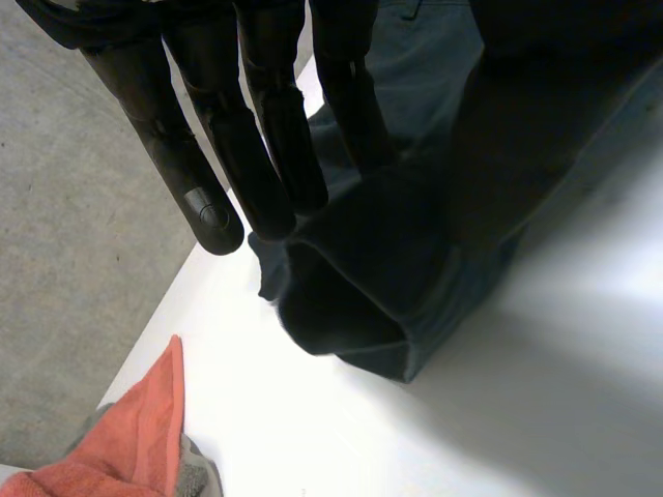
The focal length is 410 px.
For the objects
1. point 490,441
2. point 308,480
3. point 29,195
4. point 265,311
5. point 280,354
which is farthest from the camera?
point 29,195

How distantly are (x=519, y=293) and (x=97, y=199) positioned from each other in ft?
2.217

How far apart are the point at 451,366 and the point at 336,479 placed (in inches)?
3.77

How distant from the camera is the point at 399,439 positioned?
219mm

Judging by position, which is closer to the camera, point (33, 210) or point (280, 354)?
point (280, 354)

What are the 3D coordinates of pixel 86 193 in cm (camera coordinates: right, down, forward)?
(-40.1, -9.6, 65.9)

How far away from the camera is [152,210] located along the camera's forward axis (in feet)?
2.347

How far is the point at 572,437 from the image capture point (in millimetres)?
162

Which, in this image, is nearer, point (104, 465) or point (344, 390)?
point (344, 390)

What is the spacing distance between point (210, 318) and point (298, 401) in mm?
242

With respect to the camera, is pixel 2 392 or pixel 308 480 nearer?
pixel 308 480

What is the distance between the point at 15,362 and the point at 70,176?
30.6 cm

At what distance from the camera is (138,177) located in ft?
2.287

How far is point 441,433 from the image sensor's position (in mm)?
203

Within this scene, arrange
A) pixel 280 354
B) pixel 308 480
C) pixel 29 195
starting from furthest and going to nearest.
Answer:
pixel 29 195 → pixel 280 354 → pixel 308 480

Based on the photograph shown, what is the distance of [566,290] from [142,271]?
688mm

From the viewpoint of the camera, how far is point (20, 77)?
59.9 cm

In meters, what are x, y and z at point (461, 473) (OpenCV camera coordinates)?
(0.059, 0.102, 0.186)

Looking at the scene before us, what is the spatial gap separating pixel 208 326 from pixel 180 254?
0.297 metres

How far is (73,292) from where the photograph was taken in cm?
66.3

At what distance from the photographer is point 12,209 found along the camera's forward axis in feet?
2.002

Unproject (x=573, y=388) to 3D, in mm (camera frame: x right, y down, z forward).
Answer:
(102, 58, 170)

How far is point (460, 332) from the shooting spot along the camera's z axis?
226mm
